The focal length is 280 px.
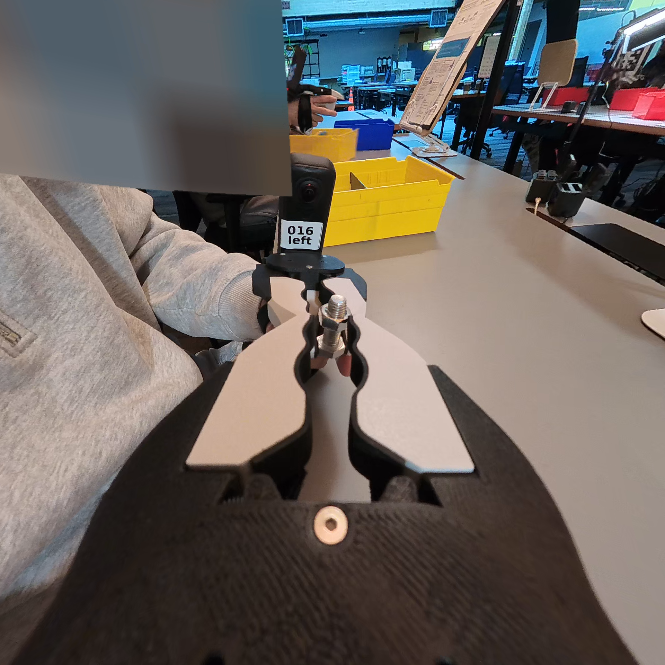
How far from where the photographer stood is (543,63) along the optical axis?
6.324 feet

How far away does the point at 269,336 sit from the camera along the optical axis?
4.33 inches

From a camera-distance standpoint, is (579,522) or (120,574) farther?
(579,522)

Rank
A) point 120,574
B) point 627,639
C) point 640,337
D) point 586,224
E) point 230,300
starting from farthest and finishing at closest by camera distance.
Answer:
point 586,224 > point 640,337 > point 230,300 > point 627,639 > point 120,574

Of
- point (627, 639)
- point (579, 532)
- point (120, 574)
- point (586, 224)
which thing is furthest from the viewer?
point (586, 224)

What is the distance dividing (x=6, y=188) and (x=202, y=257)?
0.526ft

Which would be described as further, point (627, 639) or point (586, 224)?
point (586, 224)

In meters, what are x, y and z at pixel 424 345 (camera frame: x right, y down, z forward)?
(0.112, 0.015, 0.342)

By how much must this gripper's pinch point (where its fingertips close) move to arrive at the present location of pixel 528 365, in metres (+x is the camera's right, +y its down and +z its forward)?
(0.218, 0.044, 0.165)

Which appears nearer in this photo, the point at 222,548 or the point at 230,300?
the point at 222,548

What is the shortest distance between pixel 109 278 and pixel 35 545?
0.234 meters

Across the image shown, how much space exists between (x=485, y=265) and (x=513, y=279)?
0.175 feet

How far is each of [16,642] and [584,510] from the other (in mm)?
389

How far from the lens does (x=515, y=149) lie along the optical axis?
97.55 inches

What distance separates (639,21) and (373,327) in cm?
237.1

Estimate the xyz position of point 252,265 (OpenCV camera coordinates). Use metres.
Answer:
(-0.091, -0.076, 0.317)

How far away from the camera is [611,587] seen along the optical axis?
0.176 m

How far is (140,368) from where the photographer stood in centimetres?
25.7

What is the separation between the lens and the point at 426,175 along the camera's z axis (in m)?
0.574

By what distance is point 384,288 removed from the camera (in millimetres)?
434

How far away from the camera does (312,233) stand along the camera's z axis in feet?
0.866

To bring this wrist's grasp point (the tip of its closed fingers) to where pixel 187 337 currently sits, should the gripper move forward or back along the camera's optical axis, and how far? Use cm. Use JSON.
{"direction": "forward", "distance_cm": 24.4}

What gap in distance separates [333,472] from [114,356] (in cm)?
20.9

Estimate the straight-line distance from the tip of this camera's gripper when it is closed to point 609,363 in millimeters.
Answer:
346

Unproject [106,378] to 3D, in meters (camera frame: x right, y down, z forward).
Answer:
(-0.181, 0.037, 0.224)

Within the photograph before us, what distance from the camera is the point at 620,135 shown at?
1.512 meters

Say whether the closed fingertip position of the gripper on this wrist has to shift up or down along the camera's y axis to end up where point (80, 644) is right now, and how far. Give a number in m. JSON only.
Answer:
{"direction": "down", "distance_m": 0.050}
